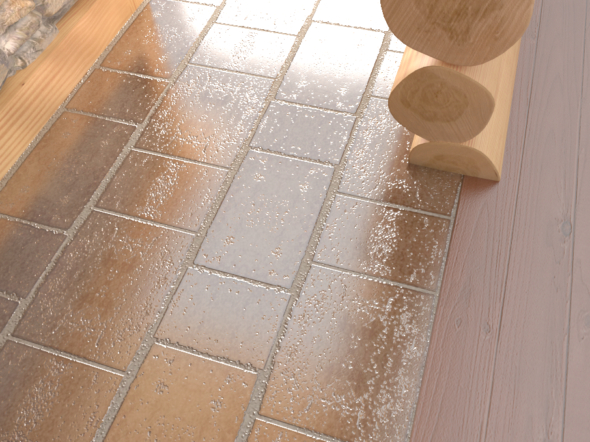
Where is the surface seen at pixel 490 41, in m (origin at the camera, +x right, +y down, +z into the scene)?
(0.55, -0.51, 1.62)

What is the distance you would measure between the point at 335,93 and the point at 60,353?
1.40 meters

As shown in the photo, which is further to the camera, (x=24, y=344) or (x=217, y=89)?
(x=217, y=89)

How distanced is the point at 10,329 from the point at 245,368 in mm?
758

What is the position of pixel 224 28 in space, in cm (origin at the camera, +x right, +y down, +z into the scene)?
(-32, -89, 265)

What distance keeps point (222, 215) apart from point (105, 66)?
1016mm

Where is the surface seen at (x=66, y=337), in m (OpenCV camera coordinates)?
(-0.70, 0.36, 1.79)

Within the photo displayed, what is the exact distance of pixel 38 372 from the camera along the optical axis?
1725mm

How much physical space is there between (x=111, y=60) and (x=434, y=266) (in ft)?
5.51

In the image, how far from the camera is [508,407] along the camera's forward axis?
1.59m

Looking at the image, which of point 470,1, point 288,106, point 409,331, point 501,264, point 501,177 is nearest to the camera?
point 470,1

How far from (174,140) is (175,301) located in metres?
0.71

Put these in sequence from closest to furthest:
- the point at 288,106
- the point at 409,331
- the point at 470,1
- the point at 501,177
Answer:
the point at 470,1 → the point at 409,331 → the point at 501,177 → the point at 288,106

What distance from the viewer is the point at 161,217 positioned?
80.0 inches

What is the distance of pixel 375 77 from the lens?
7.87 feet

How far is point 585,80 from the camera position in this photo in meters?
2.32

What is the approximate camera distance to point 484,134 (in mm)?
2005

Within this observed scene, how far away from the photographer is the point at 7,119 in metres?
2.14

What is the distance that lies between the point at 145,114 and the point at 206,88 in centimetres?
28

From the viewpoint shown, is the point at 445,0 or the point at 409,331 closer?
the point at 445,0

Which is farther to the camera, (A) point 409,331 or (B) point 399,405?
(A) point 409,331

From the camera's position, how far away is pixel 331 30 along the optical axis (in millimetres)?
2594

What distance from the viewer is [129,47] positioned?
8.53 feet
